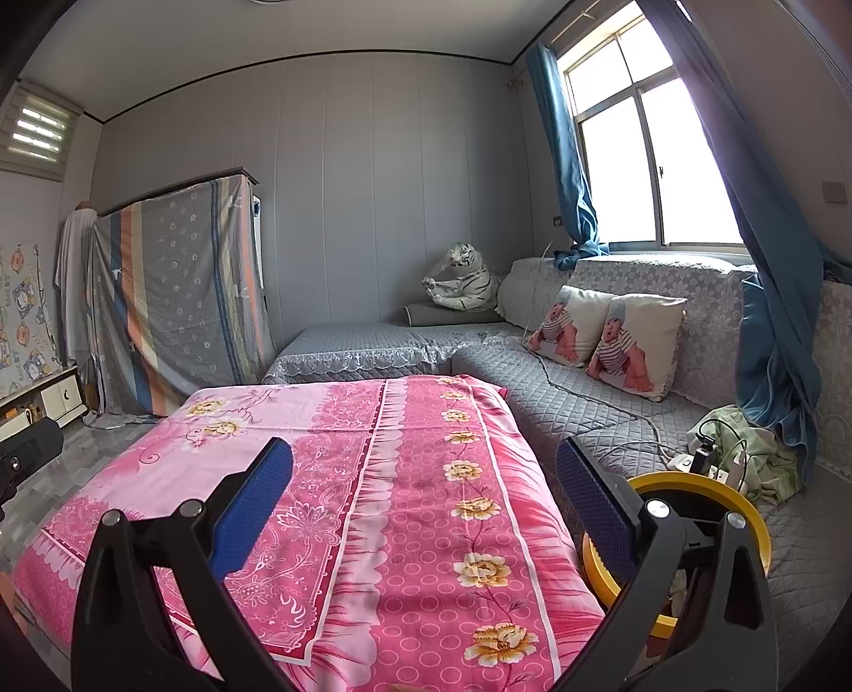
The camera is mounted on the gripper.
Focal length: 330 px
Determine the physical width of the toy tiger at <472, 287>. Round it. Write numbers in words. fifty-four centimetres
Out of the toy tiger at <472, 287> and the round yellow-rimmed bin at <664, 484>, which is closer in? the round yellow-rimmed bin
